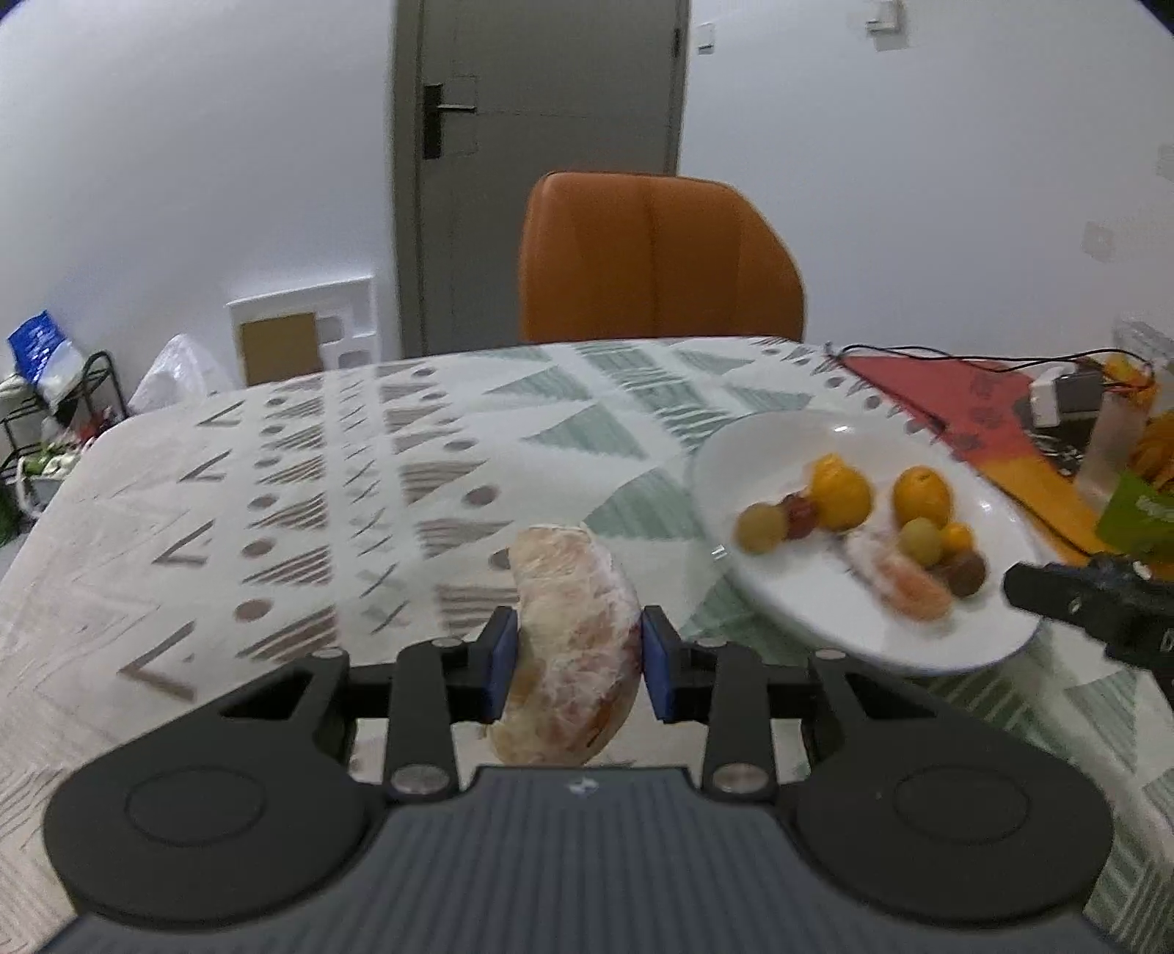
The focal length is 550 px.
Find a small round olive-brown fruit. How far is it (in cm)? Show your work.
Position in the image: (760, 528)
Endpoints: (761, 503), (761, 553)
Span in pixels = 553 − 503 = 50 px
Physical span ≈ 2.5 cm
Distance = focal length × physical span ÷ span in pixels = 550 × 2.5 ÷ 50 = 27.5 cm
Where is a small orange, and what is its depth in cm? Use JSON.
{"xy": [919, 492], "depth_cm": 26.7}
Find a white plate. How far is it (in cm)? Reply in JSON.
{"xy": [760, 459], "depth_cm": 30.3}
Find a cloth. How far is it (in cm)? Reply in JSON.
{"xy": [221, 538], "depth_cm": 25.0}
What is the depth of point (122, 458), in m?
0.31
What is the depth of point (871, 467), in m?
0.31
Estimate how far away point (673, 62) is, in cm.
129.9
